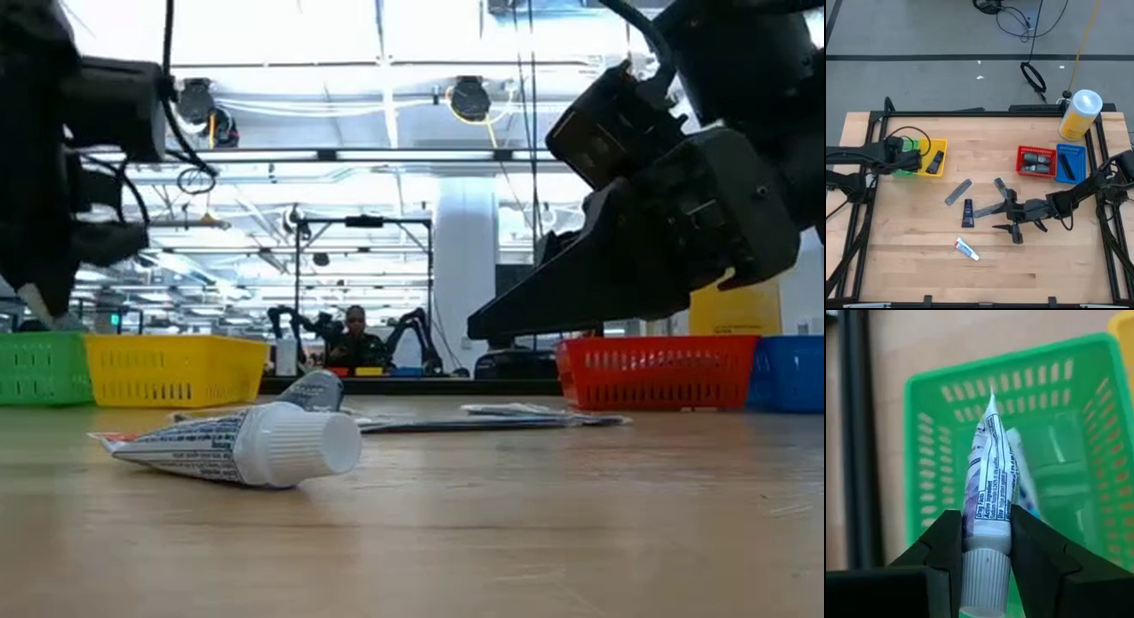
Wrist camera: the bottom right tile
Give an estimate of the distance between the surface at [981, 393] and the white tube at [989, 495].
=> 9.4 centimetres.
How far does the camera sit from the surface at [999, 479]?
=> 10.3 centimetres.
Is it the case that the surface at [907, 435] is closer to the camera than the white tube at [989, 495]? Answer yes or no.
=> No.
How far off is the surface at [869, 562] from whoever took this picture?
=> 18.5 centimetres.
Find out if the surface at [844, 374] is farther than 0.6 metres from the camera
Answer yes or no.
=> No.
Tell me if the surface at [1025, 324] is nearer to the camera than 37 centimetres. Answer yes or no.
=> Yes.
